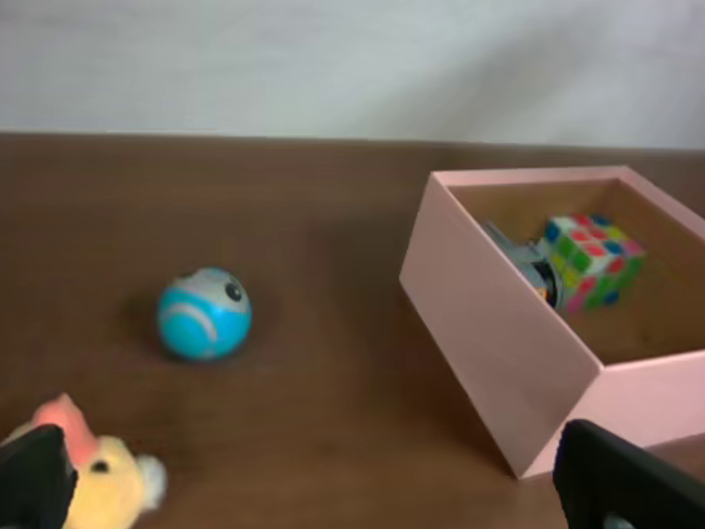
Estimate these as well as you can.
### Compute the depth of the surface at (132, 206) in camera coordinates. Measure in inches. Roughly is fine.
Around 18 in.

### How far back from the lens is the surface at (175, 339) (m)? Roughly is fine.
It's roughly 0.30 m from the lens.

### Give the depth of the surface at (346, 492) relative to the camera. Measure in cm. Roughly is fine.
28 cm, roughly.

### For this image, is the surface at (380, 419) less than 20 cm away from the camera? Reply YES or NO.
NO.

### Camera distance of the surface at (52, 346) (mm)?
Around 322 mm.

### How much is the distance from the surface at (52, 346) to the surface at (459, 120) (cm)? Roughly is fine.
My estimate is 54 cm.

